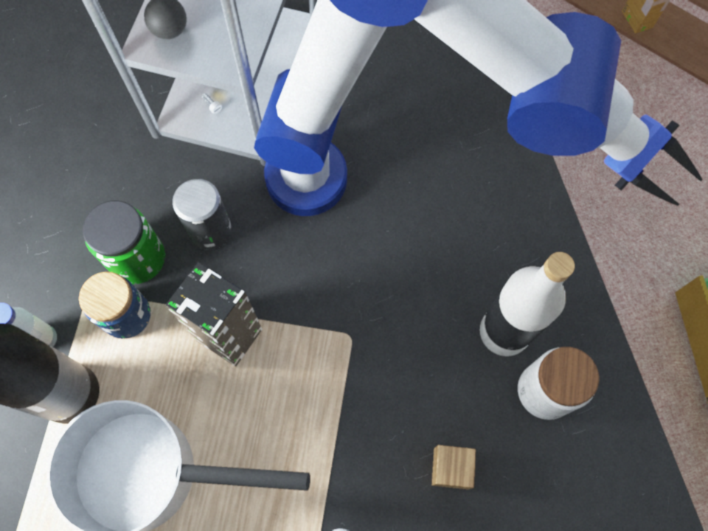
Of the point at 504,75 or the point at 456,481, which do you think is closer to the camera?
the point at 504,75

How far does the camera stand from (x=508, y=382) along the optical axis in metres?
1.057

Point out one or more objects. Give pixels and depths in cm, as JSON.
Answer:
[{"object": "pot", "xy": [135, 470], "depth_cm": 100.6}, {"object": "bolt", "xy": [213, 105], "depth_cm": 116.8}]

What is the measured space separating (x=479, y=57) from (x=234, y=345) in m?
0.516

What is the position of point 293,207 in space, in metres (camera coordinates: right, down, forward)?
(-0.093, -0.089, 1.112)

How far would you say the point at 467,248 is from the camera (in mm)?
1126

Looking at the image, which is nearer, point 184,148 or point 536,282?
point 536,282

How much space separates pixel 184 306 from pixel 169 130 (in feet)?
1.321

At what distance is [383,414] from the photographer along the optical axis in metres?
1.040

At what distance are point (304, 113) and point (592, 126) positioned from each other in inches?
13.90

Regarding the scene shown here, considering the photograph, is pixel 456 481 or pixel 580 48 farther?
pixel 456 481

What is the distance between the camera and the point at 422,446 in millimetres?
1025

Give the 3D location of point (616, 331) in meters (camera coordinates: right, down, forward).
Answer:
(0.395, 0.099, 1.083)

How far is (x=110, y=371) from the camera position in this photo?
1.056 meters

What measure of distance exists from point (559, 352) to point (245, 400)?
17.56 inches

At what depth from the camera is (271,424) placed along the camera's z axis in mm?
1032

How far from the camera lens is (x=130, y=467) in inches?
39.65

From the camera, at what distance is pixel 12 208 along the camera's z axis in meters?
1.143
